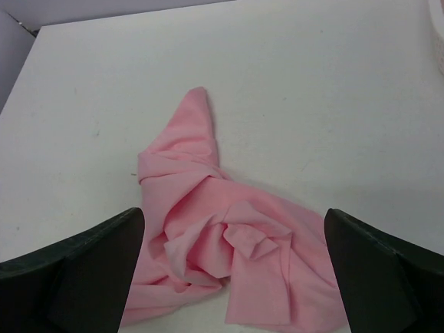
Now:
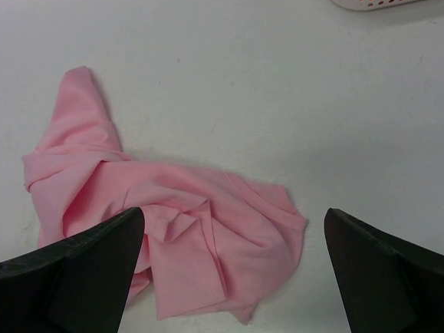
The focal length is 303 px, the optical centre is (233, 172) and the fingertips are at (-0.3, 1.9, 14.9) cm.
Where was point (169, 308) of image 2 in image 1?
[237, 315]
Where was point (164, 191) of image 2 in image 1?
[257, 215]
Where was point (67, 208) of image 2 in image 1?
[172, 208]
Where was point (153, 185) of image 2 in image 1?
[249, 208]
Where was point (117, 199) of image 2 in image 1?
[219, 213]
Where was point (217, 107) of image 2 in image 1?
[311, 149]
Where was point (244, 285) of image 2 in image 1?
[307, 316]
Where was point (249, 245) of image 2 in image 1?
[320, 282]
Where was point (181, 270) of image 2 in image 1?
[255, 287]
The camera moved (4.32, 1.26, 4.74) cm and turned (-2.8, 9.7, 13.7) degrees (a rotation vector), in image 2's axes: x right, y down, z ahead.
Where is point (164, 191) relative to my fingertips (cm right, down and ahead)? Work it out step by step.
In image 1: (257, 215)
Lens distortion: small
With the camera's turn undone = (257, 215) rotated by (2.8, -9.7, -13.7) degrees = (214, 199)
Parallax in x = 214 - 164 = 50 px
Pixels from centre = 214 - 233 = -19 px
Depth = (focal length * move right - pixels from centre * move ahead) / parallax = (303 * 4.32 - (-19) * 4.74) / 50 = (1308.96 - (-90.06)) / 50 = 1399.02 / 50 = 28.0 cm
Right of the camera = (x - centre x) * depth / focal length = (164 - 233) * 28.0 / 303 = -6.4 cm
Down from the camera = (y - centre y) * depth / focal length = (191 - 172) * 28.0 / 303 = 1.8 cm
From the fingertips = (right, down, depth) - fingertips = (-6.4, 1.8, 28.0) - (-0.3, 1.9, 14.9) = (-6.1, -0.1, 13.1) cm
Between the fingers? no
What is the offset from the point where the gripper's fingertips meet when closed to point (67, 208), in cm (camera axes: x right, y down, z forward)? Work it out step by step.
In image 1: (172, 208)
Lens distortion: small
With the camera's turn undone = (172, 208) rotated by (2.8, -9.7, -13.7) degrees = (126, 215)
Parallax in x = 126 - 67 = 59 px
Pixels from centre = 126 - 233 = -107 px
Depth = (focal length * move right - pixels from centre * move ahead) / parallax = (303 * 4.32 - (-107) * 4.74) / 59 = (1308.96 - (-507.18)) / 59 = 1816.14 / 59 = 30.8 cm
Right of the camera ~ -17.1 cm
Down from the camera ~ 3.7 cm
From the fingertips = (right, down, depth) - fingertips = (-17.1, 3.7, 30.8) - (-0.3, 1.9, 14.9) = (-16.8, 1.8, 15.9) cm
Between the fingers? no
